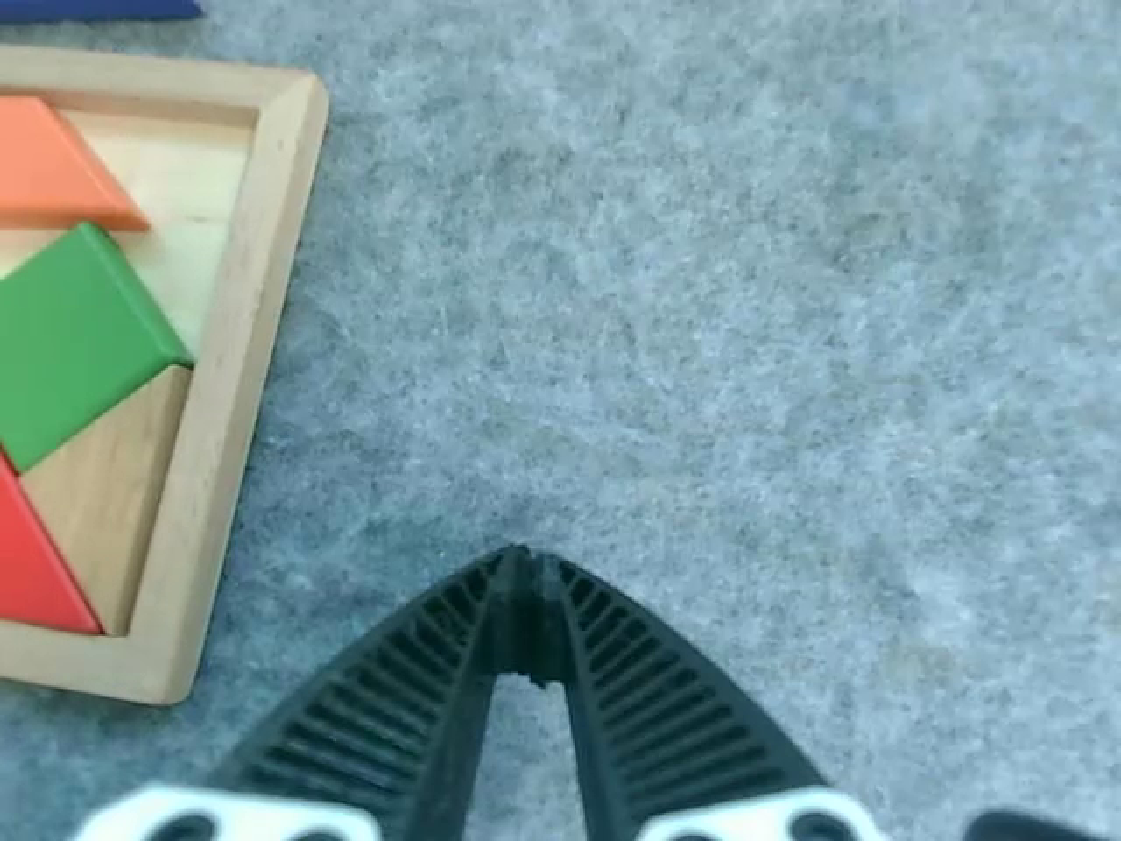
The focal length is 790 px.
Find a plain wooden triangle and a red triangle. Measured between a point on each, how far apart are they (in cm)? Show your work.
Plain wooden triangle: at (95, 491), depth ≈ 14.0 cm
Red triangle: at (41, 594), depth ≈ 13.7 cm
Difference across the image ≈ 1.9 cm
Depth difference = 14.0 − 13.7 = 0.3 cm
Straight-line distance = √(difference across the image² + depth difference²) = √(1.9² + 0.3²) = 1.9 cm
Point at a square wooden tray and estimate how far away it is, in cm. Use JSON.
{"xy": [251, 121], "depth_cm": 15.7}
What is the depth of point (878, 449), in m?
0.141
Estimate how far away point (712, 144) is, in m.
0.154
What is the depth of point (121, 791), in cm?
13.9
